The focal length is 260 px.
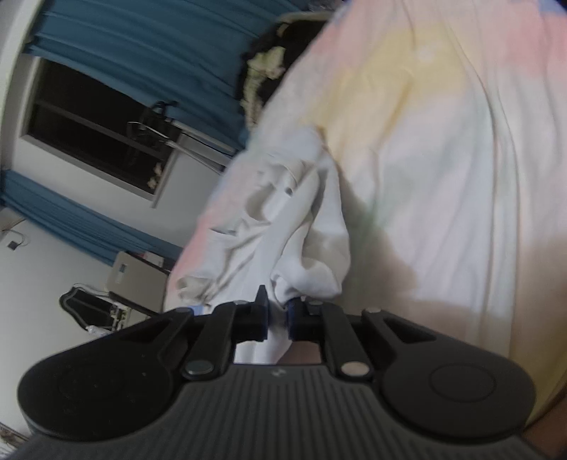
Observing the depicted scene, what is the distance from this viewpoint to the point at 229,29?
1240 millimetres

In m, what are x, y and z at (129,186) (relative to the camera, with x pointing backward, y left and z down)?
(-1.862, 1.189, -0.340)

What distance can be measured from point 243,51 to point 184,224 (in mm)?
1347

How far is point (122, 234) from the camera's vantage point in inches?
76.45

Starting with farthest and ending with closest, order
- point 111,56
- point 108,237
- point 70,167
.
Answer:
1. point 108,237
2. point 70,167
3. point 111,56

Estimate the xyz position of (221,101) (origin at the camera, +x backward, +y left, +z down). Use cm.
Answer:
(-151.8, 36.0, -81.4)

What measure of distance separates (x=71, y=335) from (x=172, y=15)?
7.548 ft

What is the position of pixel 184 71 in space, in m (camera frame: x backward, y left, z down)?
(-1.347, 0.577, -0.975)

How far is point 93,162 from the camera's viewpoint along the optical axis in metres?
1.669

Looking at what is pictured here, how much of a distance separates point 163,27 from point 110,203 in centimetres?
139.1

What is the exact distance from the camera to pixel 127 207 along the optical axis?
6.178 feet

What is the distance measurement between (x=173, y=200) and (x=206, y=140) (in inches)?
22.08

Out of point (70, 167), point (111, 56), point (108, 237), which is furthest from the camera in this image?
point (108, 237)

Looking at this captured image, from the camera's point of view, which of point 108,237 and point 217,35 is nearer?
point 217,35

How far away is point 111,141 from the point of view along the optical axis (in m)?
1.614

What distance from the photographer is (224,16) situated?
1184 mm

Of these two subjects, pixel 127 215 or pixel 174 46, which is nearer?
pixel 174 46

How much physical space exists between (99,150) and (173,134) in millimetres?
704

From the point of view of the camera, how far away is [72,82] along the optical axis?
1238 mm

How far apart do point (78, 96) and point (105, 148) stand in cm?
48.7

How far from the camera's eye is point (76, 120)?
1.429 meters

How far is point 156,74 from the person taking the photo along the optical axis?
1.314 m
